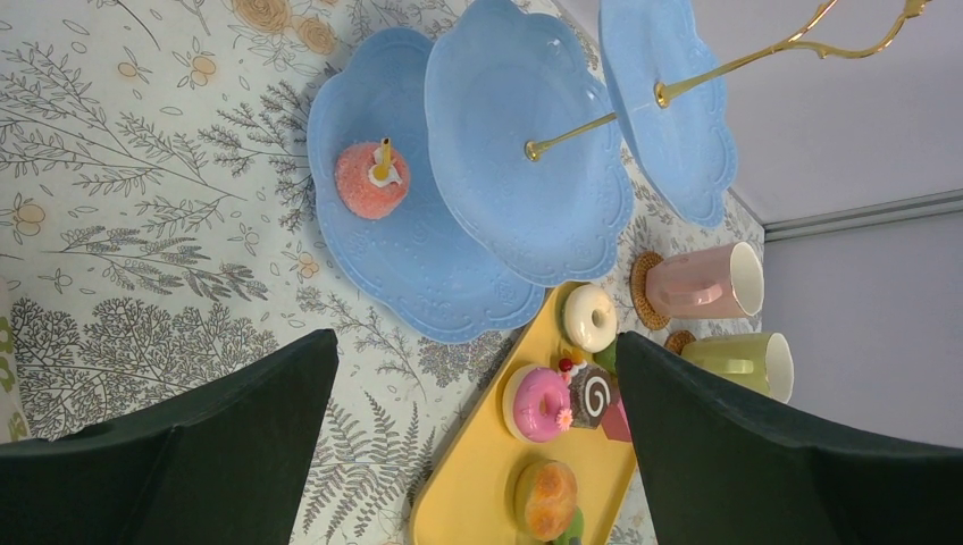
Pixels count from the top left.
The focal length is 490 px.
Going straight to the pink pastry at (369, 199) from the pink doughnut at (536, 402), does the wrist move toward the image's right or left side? Left
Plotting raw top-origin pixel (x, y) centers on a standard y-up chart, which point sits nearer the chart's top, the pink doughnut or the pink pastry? The pink doughnut
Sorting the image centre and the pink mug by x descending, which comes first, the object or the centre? The object
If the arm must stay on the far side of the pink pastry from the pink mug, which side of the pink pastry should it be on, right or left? Left
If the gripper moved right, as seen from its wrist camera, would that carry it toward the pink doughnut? Yes
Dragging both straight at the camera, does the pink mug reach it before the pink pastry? No
